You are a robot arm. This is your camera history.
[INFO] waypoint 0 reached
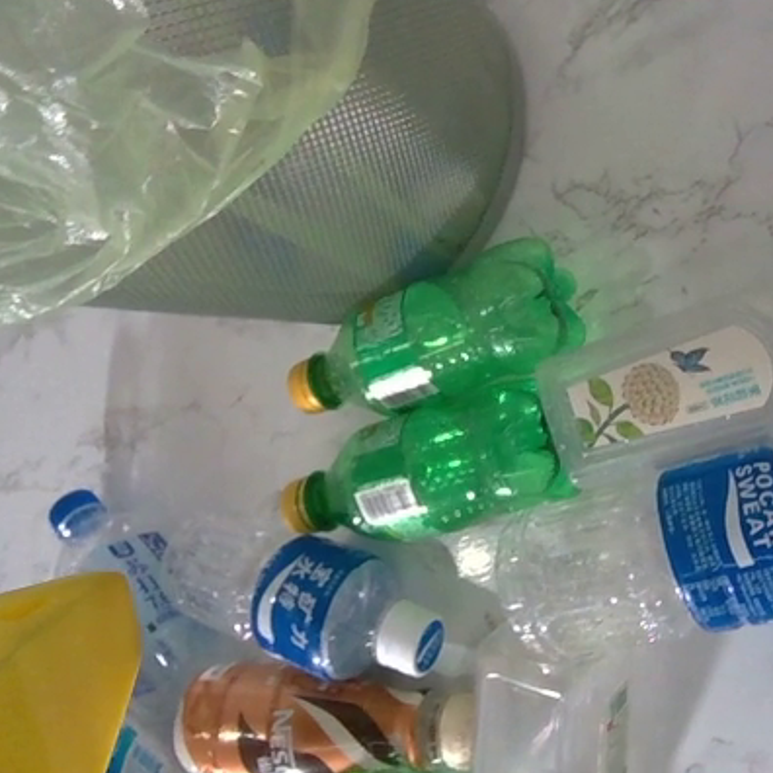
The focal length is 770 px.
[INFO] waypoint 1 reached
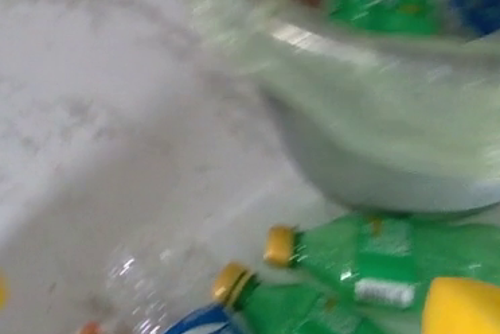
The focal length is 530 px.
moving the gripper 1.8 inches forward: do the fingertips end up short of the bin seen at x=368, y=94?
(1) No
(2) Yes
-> (2) Yes
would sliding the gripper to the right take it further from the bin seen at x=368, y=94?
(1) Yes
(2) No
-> (2) No
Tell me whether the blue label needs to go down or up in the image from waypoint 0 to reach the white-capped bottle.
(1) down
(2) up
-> (2) up
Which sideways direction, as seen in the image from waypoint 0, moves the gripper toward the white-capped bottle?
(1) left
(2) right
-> (2) right
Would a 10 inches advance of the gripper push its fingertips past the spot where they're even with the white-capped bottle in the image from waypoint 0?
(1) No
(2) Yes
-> (2) Yes
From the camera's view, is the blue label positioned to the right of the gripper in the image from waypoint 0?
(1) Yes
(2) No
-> (1) Yes
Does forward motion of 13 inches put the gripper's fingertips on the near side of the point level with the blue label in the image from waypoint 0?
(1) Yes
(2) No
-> (2) No
